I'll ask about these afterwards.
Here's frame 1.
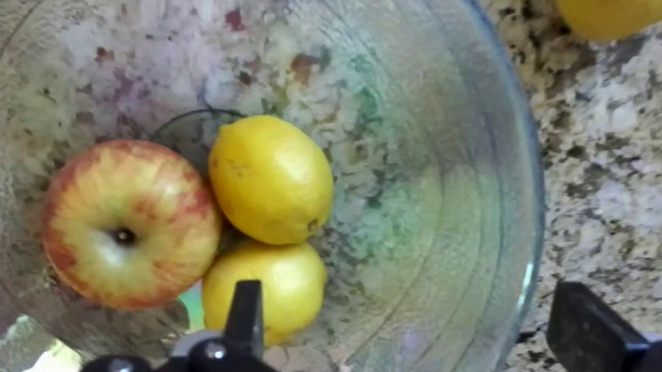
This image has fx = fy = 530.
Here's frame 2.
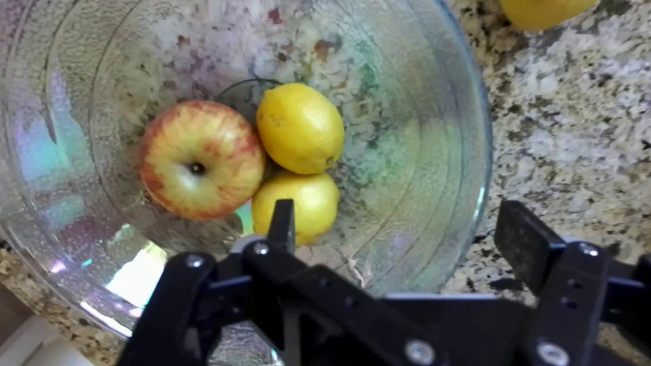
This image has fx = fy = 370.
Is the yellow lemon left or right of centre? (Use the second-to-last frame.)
right
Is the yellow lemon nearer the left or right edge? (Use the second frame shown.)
right
